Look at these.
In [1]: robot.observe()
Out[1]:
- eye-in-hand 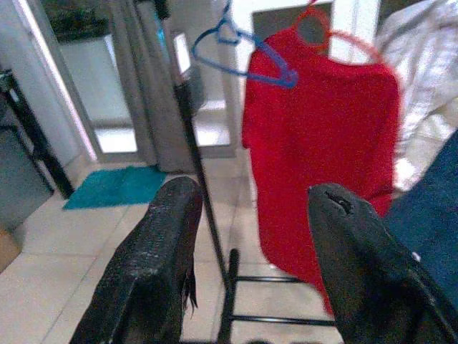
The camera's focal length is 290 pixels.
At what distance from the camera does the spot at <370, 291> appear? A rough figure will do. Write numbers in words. Six centimetres.
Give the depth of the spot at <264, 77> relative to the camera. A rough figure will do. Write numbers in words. Fifty-five centimetres.
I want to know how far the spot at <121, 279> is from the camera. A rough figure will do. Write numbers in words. Six centimetres.
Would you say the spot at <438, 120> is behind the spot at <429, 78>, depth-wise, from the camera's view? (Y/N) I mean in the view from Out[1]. Y.
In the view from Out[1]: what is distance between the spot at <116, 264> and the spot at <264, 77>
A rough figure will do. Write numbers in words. Fifty-three centimetres.
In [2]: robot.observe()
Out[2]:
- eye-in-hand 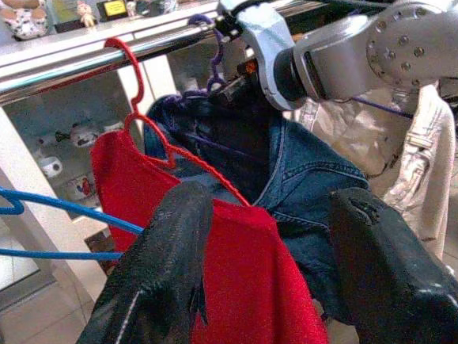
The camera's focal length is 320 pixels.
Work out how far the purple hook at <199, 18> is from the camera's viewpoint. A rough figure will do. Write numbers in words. Thirty centimetres.
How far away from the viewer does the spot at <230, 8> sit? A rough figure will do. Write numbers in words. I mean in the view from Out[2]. Twenty-eight centimetres.
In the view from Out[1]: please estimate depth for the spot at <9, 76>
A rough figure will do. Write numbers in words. One hundred nineteen centimetres.
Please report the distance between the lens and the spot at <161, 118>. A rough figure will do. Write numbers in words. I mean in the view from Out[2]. Forty-two centimetres.
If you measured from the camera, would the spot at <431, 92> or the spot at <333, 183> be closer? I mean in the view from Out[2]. The spot at <333, 183>.
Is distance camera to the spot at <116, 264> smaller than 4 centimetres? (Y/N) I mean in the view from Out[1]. N.
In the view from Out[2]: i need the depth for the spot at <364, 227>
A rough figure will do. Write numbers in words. Seven centimetres.
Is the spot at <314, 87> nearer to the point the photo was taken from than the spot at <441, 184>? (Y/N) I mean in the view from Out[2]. Y.
